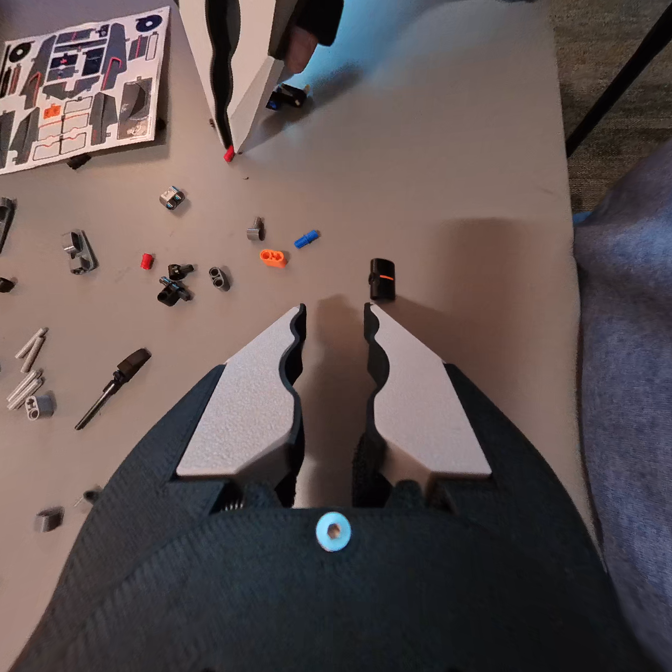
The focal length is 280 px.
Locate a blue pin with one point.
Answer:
[306,239]

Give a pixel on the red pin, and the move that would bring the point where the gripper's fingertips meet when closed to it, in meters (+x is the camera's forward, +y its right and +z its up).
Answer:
(228,154), offset (0.048, -0.076, 0.113)

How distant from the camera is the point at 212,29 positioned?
0.157m

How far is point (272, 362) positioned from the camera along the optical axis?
94mm

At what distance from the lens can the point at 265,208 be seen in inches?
7.59

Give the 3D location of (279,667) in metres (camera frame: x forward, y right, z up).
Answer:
(0.036, -0.007, -0.043)

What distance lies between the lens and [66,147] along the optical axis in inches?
8.49

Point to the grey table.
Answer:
(436,163)

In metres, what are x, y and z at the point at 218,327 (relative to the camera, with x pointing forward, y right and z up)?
(0.177, -0.074, 0.005)

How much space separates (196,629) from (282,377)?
0.056m

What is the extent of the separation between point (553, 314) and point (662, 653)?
0.146 metres

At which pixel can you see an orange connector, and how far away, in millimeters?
(273, 258), 175 millimeters

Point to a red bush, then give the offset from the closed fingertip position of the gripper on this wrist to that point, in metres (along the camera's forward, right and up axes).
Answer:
[146, 260], offset (0.036, -0.126, 0.034)

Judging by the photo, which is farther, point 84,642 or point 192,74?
point 192,74

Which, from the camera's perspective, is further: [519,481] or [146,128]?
[146,128]

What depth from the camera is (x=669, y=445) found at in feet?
0.344

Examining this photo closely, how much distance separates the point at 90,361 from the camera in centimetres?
18.1

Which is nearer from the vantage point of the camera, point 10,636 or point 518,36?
point 10,636

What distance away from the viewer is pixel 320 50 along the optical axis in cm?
21.8

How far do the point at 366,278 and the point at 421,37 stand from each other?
195 mm

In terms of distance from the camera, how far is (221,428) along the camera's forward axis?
72 millimetres

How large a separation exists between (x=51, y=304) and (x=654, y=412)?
0.333 meters
